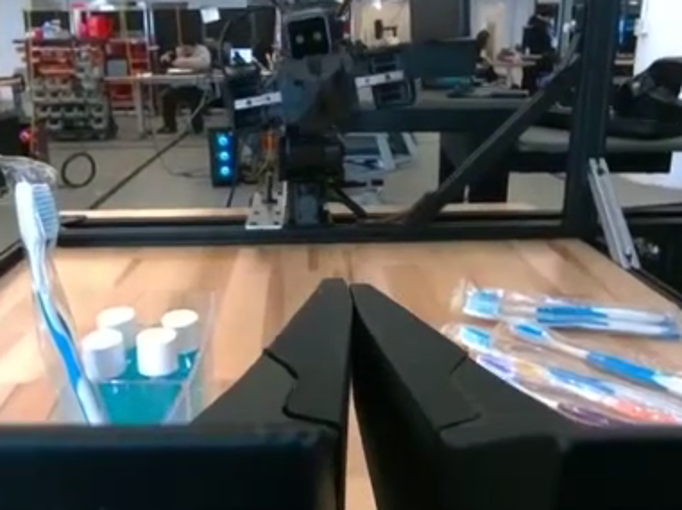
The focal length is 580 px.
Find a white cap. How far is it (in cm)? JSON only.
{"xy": [156, 342], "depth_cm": 34.1}
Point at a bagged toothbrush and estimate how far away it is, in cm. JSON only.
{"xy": [487, 305], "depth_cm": 58.9}
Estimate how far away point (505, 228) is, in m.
0.78
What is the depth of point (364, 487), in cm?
36.5
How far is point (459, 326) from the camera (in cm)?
55.1
